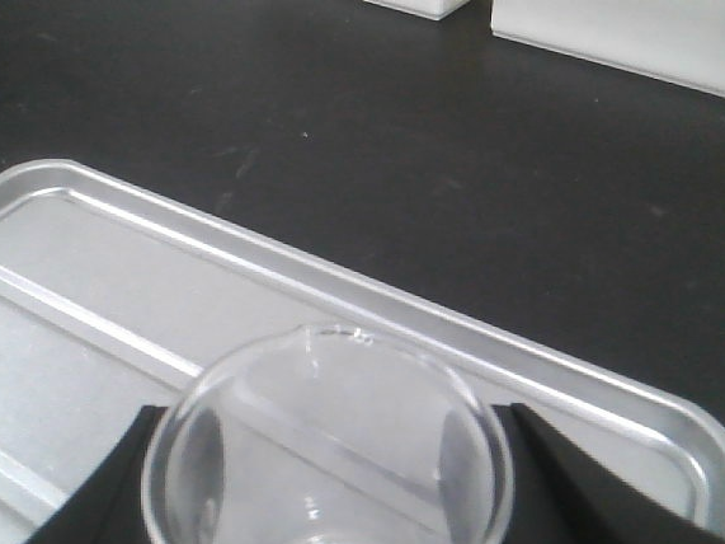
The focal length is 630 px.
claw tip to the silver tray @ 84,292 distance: 11.5cm.
